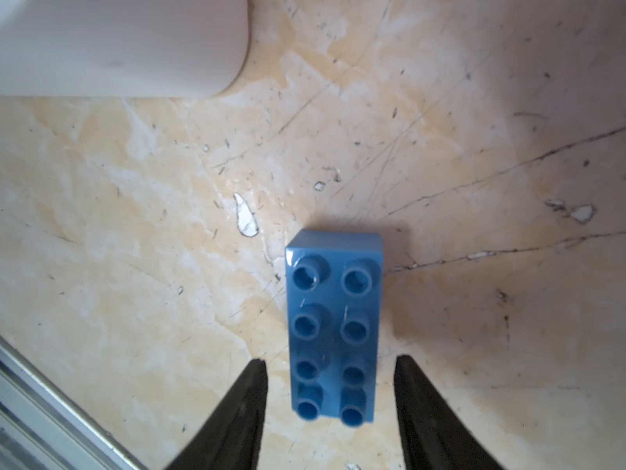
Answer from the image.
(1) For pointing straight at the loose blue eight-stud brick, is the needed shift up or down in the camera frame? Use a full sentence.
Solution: For the fingers to point right at the loose blue eight-stud brick, the wrist-cam view says move up.
